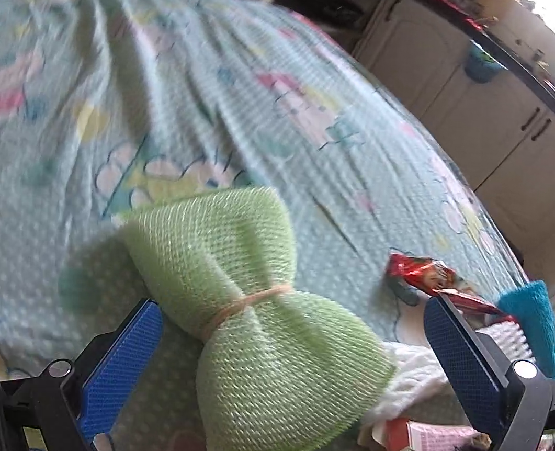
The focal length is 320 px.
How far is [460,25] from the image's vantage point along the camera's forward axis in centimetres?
97.4

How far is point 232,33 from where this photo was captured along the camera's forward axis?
33.8 centimetres

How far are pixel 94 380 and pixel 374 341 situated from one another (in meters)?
0.104

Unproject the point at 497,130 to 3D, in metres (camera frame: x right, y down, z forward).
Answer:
(0.930, -0.397, 1.094)

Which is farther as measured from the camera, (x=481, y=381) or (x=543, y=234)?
(x=543, y=234)

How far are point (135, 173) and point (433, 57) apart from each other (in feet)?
4.541

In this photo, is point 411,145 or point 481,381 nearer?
point 481,381

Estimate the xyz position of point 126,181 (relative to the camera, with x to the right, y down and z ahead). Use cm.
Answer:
(-8.9, -2.5, 17.5)

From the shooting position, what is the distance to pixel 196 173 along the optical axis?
19.8 cm

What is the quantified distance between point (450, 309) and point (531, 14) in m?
2.007

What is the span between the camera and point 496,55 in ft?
3.088

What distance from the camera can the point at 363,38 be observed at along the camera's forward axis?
126.3 centimetres

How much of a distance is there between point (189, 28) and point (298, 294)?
33.5 cm

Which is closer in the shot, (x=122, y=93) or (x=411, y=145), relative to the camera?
(x=122, y=93)

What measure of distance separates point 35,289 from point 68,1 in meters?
0.391

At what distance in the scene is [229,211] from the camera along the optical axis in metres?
0.149

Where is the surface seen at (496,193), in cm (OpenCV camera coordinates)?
(100.1, -13.8, 122.4)

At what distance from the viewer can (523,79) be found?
90.9 cm

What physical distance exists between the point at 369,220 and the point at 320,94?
154mm

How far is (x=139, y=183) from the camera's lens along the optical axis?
17.7 cm

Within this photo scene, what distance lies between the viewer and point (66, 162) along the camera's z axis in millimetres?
164

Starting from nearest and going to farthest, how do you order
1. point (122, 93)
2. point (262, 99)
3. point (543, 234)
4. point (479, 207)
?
point (122, 93), point (262, 99), point (479, 207), point (543, 234)

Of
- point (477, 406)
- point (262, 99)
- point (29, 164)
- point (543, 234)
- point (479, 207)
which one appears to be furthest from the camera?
point (543, 234)
